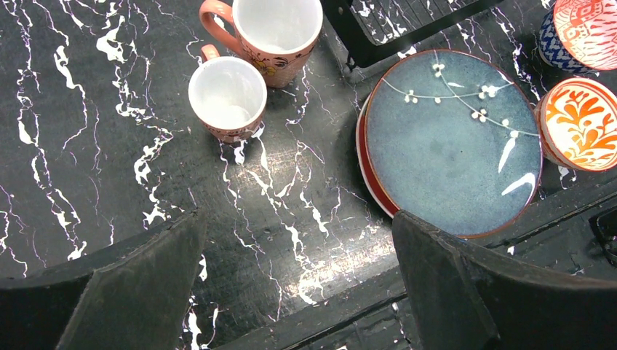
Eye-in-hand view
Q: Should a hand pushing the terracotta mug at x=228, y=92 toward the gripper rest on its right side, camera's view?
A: No
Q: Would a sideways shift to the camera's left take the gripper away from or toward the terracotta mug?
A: Toward
